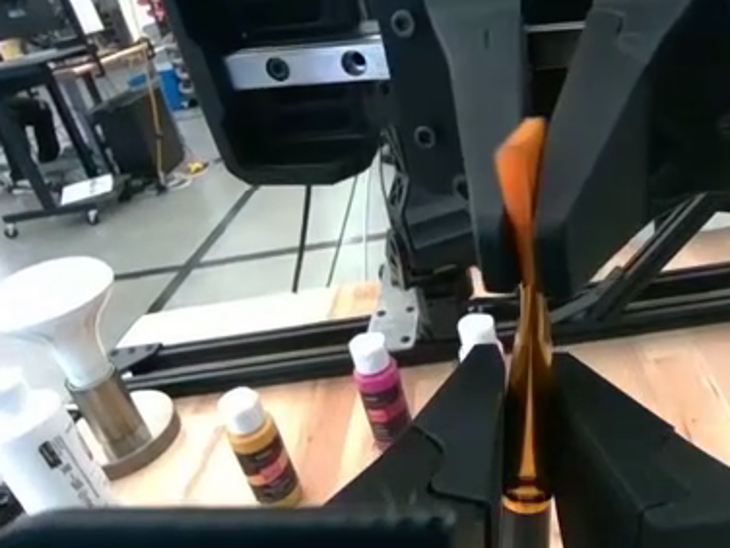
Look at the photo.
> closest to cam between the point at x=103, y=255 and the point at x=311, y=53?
The point at x=311, y=53 is nearer.
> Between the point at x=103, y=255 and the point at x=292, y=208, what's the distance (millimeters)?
Close to 986 millimetres.
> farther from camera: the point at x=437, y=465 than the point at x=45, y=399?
No.
